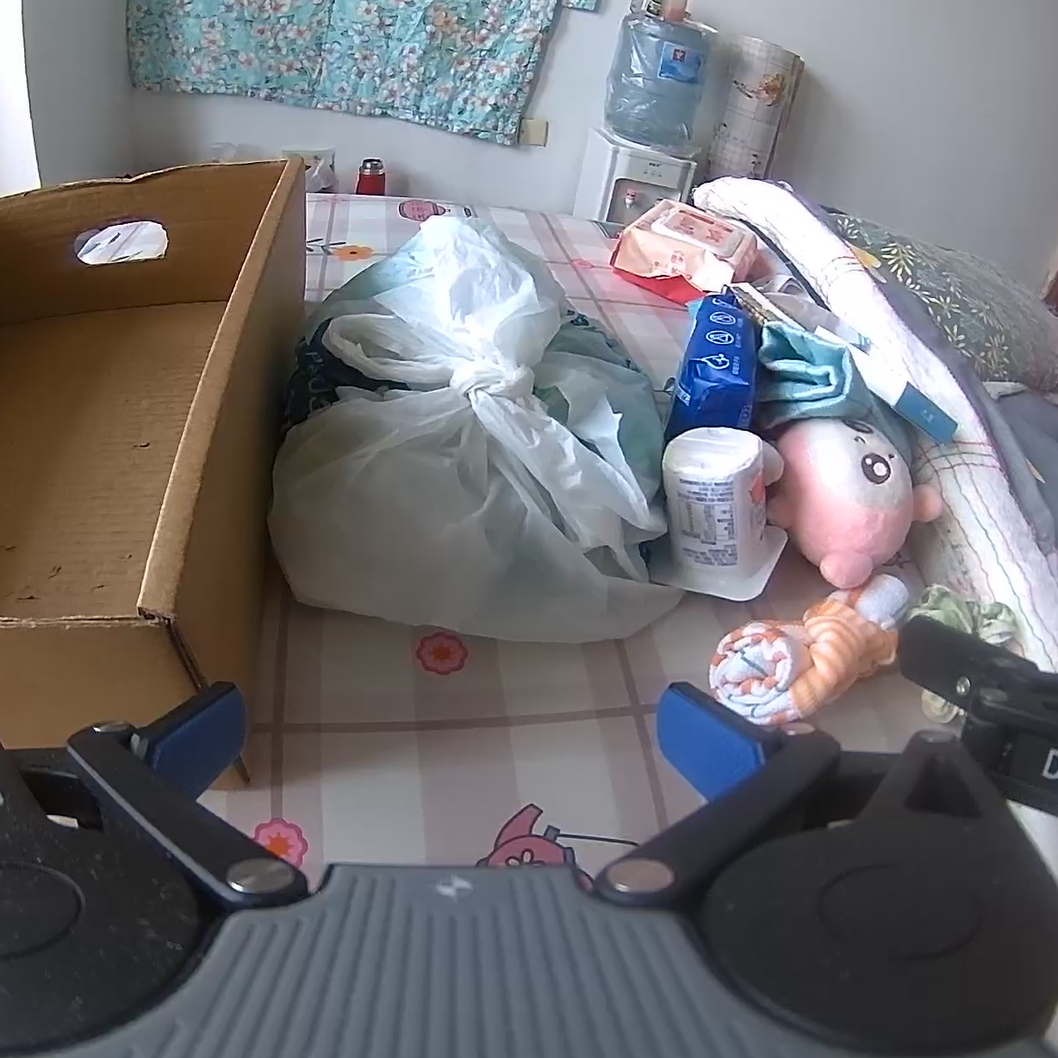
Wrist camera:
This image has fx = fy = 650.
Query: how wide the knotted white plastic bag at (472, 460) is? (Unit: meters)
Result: 0.172 meters
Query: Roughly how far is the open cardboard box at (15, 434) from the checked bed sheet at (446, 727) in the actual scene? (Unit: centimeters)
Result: 31.1 centimeters
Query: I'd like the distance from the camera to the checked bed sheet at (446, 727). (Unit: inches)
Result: 9.7 inches
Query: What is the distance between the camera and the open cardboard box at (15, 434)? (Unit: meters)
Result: 0.330 meters
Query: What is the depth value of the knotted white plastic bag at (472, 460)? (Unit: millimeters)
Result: 252 millimeters
